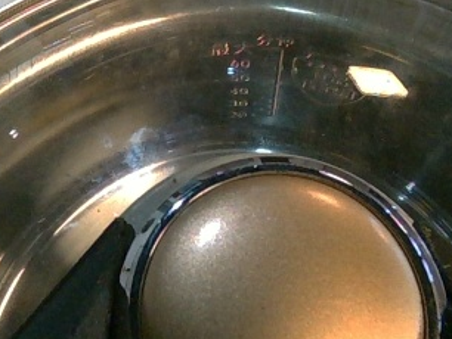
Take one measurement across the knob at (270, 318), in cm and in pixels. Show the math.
Actual size: about 3.8 cm
Opposite edges: (139, 318), (427, 318)
Size in the image = 427 - 139 = 288 px
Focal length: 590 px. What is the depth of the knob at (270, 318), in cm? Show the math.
Depth = focal length * actual size / size in the image = 590 * 3.8 / 288 = 7.8 cm
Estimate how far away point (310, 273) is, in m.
0.081
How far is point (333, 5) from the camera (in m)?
0.183
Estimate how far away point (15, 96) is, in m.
0.170
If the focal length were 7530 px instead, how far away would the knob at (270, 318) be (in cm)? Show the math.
Depth = focal length * actual size / size in the image = 7530 * 3.8 / 288 = 99.4 cm
